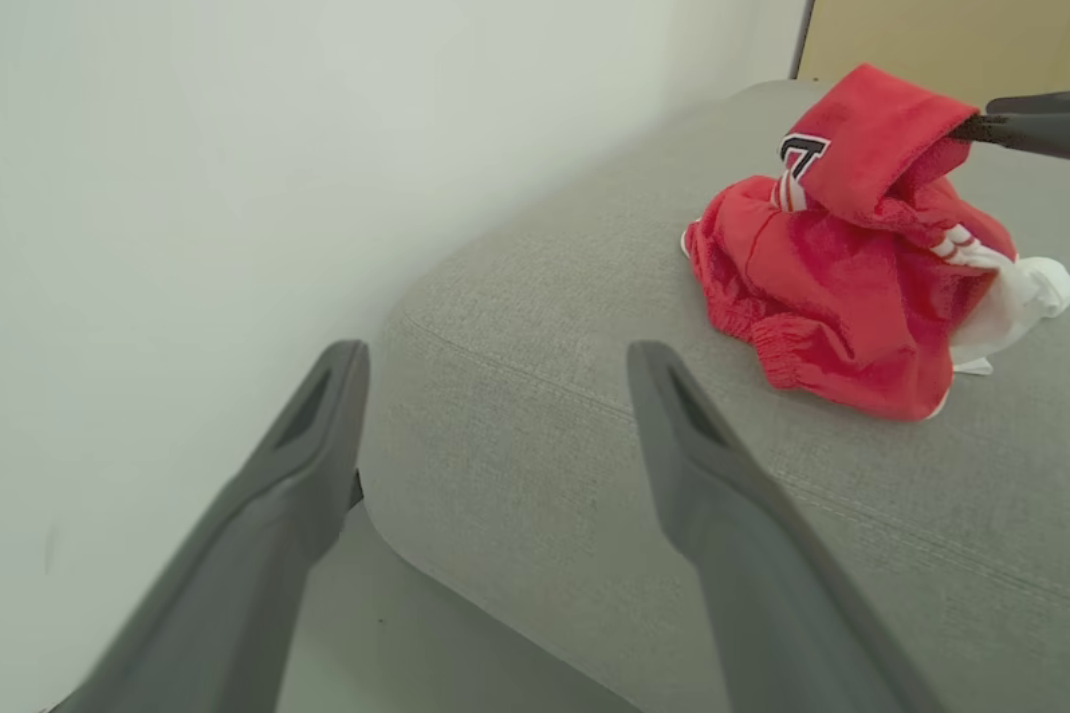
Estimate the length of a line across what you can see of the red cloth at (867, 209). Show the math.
Real span ≈ 16.3 cm
Endpoints: (780, 386), (926, 91)
Apparent span = √((926 - 780)² + (386 - 91)²) = 329 px
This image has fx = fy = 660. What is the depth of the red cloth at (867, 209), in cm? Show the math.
Distance from the camera = focal length · real span / apparent span = 660 · 16.3 / 329 = 32.7 cm
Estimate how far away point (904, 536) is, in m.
0.311
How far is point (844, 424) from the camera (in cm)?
34.7
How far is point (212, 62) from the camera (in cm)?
42.7
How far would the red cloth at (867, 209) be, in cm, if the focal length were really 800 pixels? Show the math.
Distance from the camera = focal length · real span / apparent span = 800 · 16.3 / 329 = 39.6 cm
